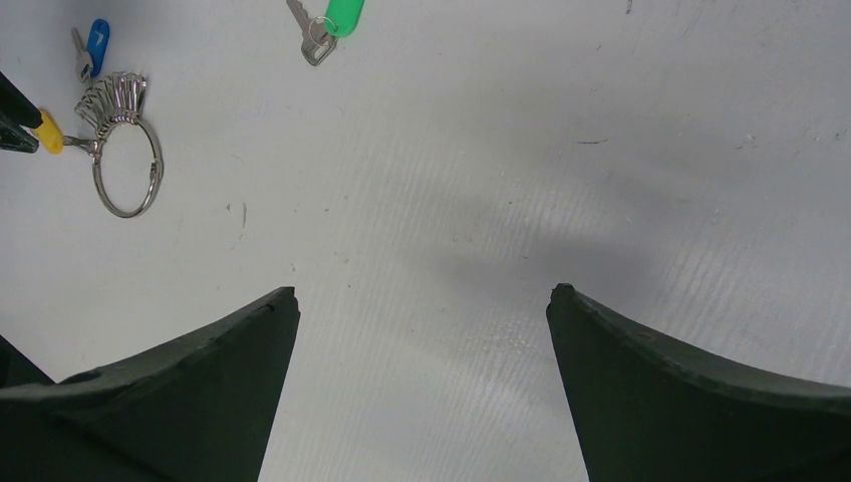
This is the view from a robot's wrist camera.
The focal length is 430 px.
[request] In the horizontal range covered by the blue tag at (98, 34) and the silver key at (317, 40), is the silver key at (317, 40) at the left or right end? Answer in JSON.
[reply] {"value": "right"}
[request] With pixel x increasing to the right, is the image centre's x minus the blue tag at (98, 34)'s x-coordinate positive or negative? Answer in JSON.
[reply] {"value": "positive"}
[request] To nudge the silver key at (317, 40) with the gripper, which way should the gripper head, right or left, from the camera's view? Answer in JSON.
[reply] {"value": "left"}
